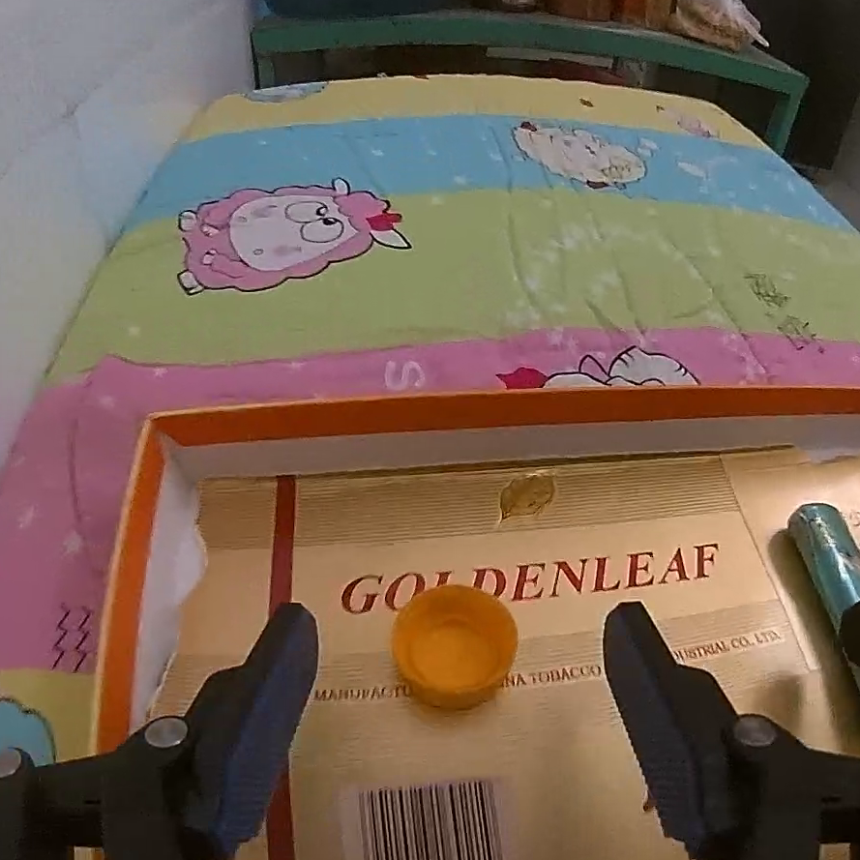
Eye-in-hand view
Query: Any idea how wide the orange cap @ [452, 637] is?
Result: 0.030m.
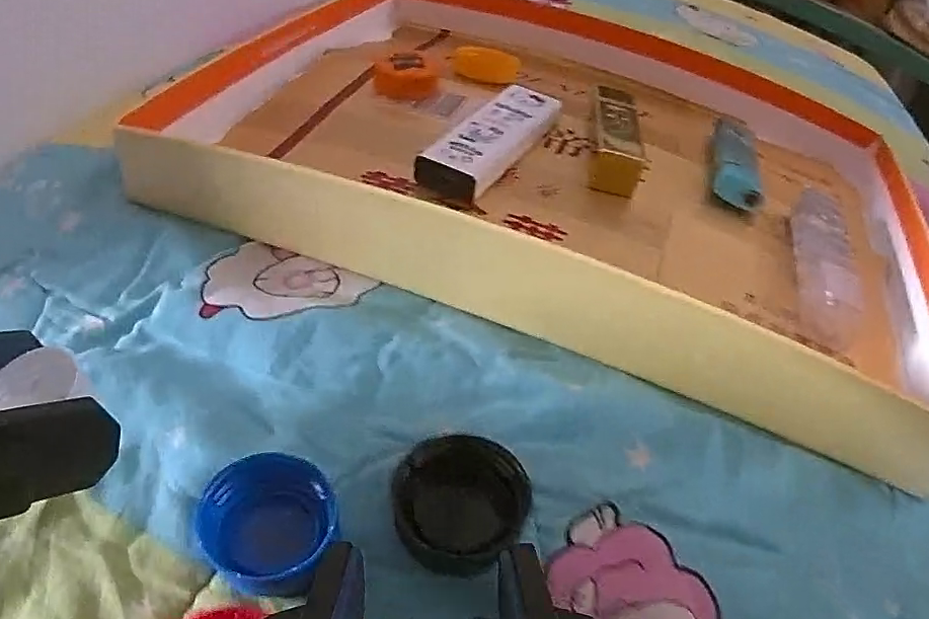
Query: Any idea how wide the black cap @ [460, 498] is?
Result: 0.030m.
